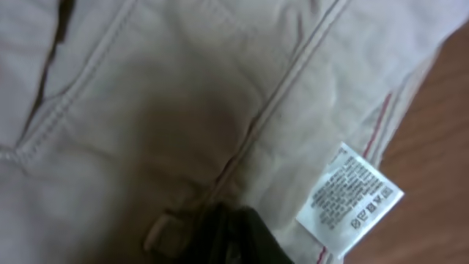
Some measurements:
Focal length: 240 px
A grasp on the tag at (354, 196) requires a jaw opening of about 0.04 metres.
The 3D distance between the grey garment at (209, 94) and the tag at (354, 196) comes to 0.08 metres.
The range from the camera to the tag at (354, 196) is 0.11 metres.
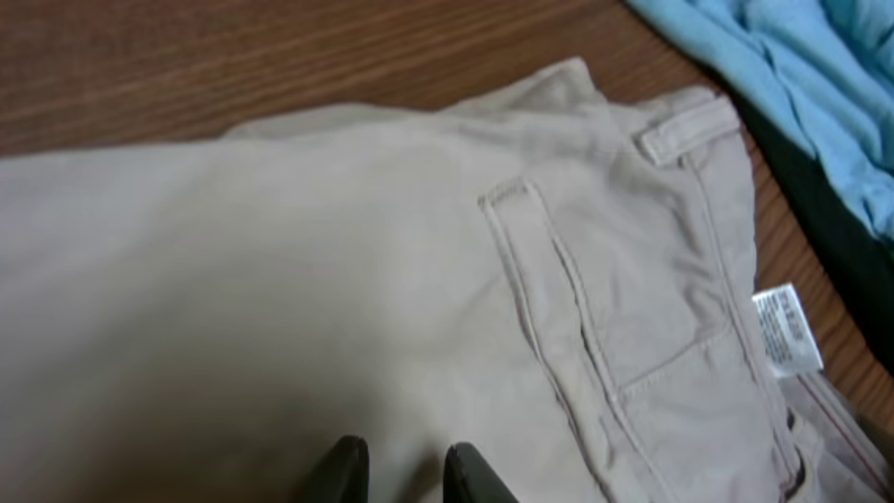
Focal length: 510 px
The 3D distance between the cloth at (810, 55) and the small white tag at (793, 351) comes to 0.18 metres.
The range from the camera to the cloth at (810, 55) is 0.29 metres.
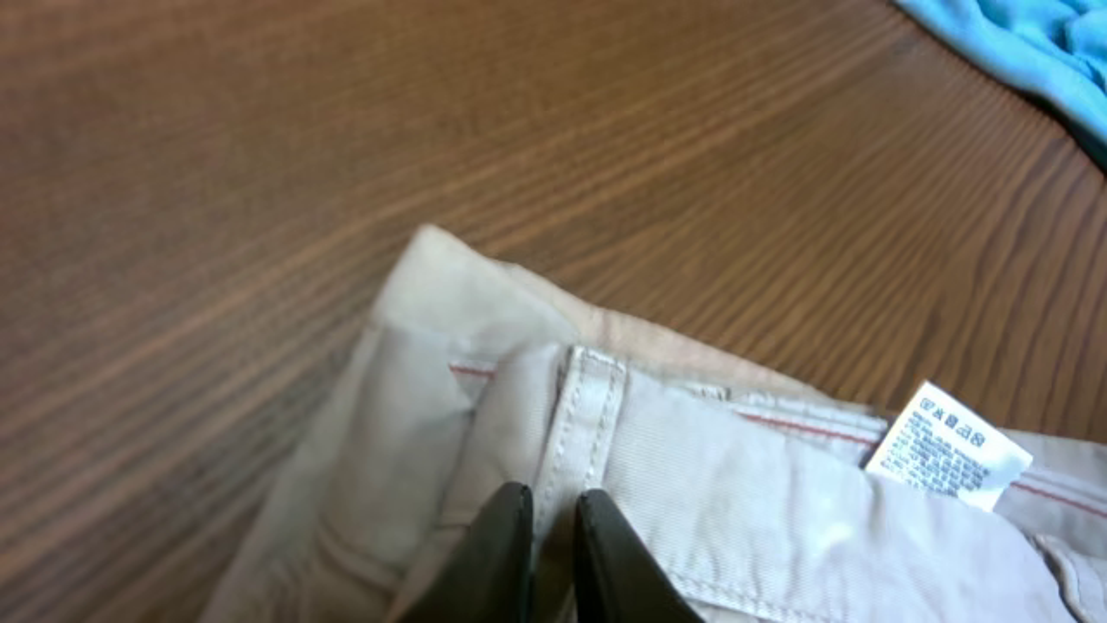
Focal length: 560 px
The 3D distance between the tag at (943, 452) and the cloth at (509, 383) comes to 0.11 metres.
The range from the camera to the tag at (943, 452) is 0.13 metres.
